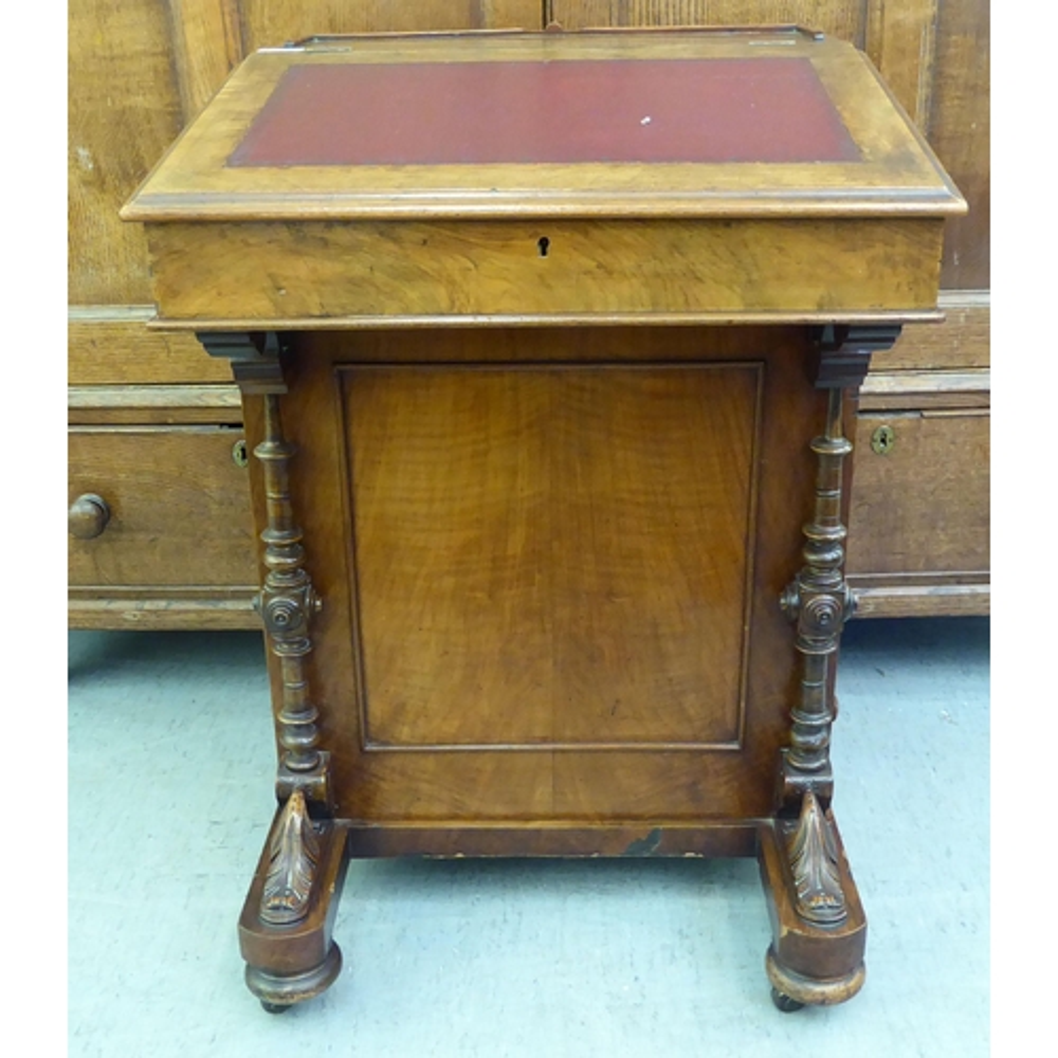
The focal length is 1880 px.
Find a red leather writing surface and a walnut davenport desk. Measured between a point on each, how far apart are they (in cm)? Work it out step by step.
Red leather writing surface: at (546, 113), depth ≈ 124.4 cm
Walnut davenport desk: at (555, 443), depth ≈ 132.7 cm
Gap in the image plane ≈ 21.5 cm
Depth gap = 132.7 - 124.4 = 8.3 cm
Straight-line distance = √(gap in the image plane² + depth gap²) = √(21.5² + 8.3²) = 23.0 cm
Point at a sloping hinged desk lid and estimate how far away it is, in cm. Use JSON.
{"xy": [549, 130], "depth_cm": 121.6}
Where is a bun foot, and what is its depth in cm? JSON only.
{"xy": [293, 982], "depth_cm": 133.6}
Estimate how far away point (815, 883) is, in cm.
133.3
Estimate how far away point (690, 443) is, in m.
1.33
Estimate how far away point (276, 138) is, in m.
1.21
